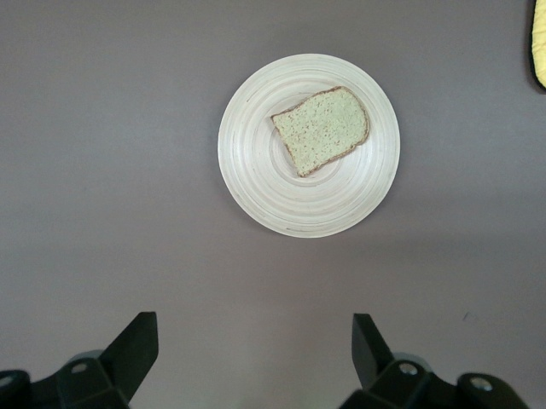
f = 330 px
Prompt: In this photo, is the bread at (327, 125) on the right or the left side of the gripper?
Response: right

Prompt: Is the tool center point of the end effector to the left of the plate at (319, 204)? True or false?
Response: true

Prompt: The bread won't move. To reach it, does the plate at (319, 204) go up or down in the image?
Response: up

